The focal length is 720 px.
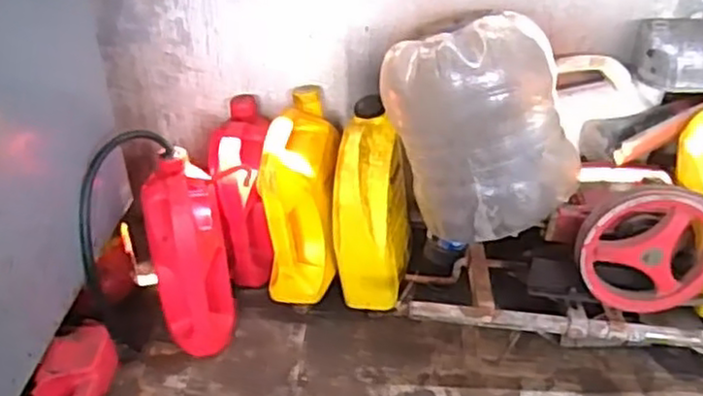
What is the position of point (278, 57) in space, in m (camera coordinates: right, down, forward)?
(-0.124, -0.239, 1.224)

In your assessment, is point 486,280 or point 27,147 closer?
point 27,147

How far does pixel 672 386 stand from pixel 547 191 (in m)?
0.361

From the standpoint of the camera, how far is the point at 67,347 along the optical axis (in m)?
1.045

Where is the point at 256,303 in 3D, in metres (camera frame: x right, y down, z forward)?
(-0.170, 0.188, 1.279)

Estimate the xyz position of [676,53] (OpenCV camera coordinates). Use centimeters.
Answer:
(48.0, -21.3, 106.0)

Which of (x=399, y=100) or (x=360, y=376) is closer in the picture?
(x=399, y=100)

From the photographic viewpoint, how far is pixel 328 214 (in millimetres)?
1196

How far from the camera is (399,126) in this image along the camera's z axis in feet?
3.470

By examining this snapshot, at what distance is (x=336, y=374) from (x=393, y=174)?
1.112 ft

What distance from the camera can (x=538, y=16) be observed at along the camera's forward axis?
113.6 cm

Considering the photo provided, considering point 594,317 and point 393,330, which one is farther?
point 393,330

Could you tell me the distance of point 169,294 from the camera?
3.611 feet

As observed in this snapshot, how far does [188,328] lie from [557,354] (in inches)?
23.16

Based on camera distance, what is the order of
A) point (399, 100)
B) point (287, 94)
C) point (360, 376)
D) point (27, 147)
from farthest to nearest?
1. point (287, 94)
2. point (360, 376)
3. point (399, 100)
4. point (27, 147)

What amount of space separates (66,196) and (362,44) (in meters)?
0.528

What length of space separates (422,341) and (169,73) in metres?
0.632

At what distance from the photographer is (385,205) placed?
45.86 inches

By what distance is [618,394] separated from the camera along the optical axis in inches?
42.84

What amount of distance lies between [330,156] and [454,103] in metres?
0.320

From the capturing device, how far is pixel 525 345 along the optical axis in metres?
1.187

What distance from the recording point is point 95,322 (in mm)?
1124

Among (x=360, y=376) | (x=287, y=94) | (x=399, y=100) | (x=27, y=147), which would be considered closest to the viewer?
(x=27, y=147)
